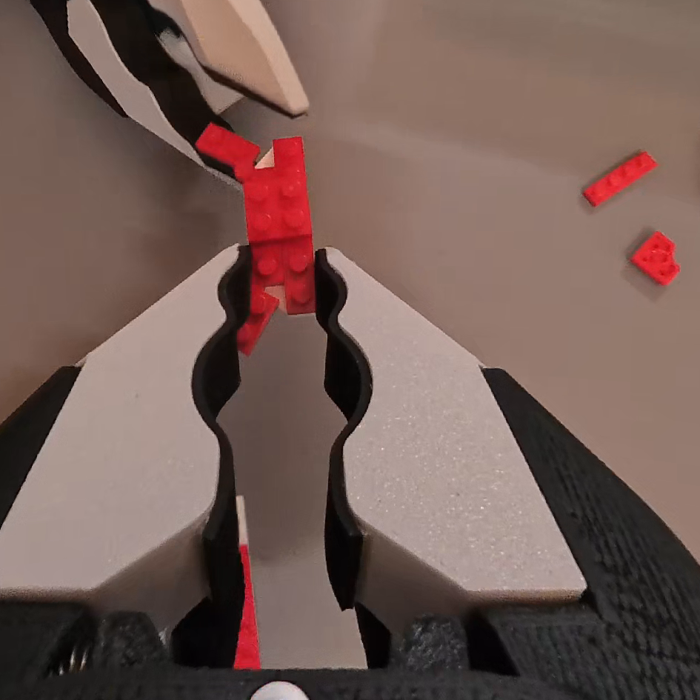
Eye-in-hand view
- viewer distance to the smooth grey counter seen at (575, 27): 26.9 cm
- the surface at (567, 425) → the smooth grey counter seen at (575, 27) length: 17.7 cm
- real distance the surface at (343, 110) to the surface at (425, 468): 20.9 cm
- the surface at (297, 302) depth beyond the surface at (425, 468): 6.6 cm
- the surface at (99, 318) z-depth: 22.4 cm
- the surface at (343, 110) camera depth: 25.2 cm
- foreground pick, the surface at (447, 595) vs the surface at (567, 425): The surface at (447, 595)
